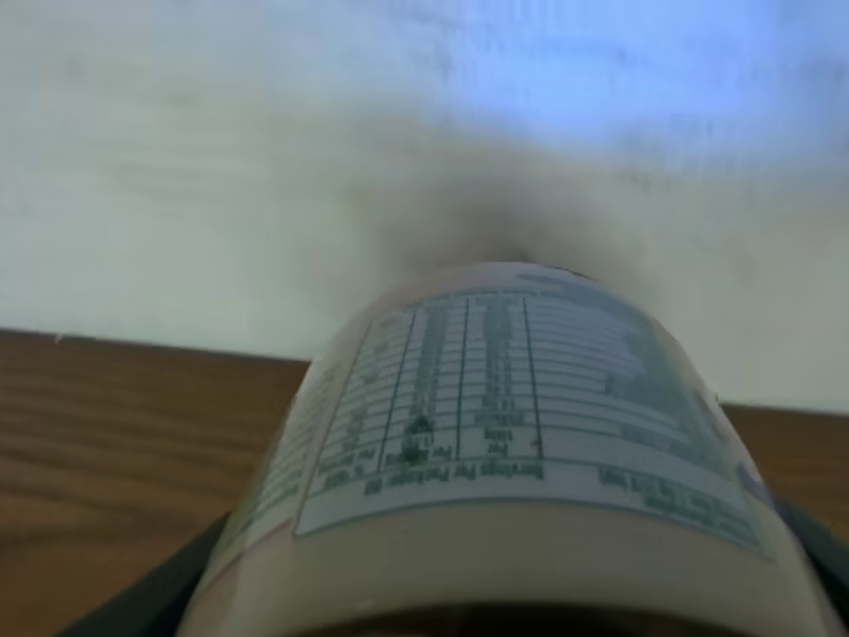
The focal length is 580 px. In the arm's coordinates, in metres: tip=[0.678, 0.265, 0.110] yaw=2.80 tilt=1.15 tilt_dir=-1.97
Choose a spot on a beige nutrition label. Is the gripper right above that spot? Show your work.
Beige nutrition label: at (517, 400)
Going straight down, the gripper lands at: (485, 526)
Gap right in the image ≈ -0.001 m
Gap up in the image ≈ 0.001 m
Image right, in the arm's axes = (cos(yaw), sin(yaw)) = (cos(2.80), sin(2.80)) = (-0.942, 0.335)
Image up, in the arm's axes = (-sin(yaw), cos(yaw)) = (-0.335, -0.942)
Move = gap right × image right + gap up × image up = -0.001 × (-0.942, 0.335) + 0.001 × (-0.335, -0.942) = (0.001, -0.001) m
Goal = tip + move = (0.678, 0.265) + (0.001, -0.001) = (0.679, 0.264) m
Distance to move = √(0.001² + (-0.001)²) = 0.001 m
Lined up (within 0.02 m)? 0.001 < 0.02, so yes
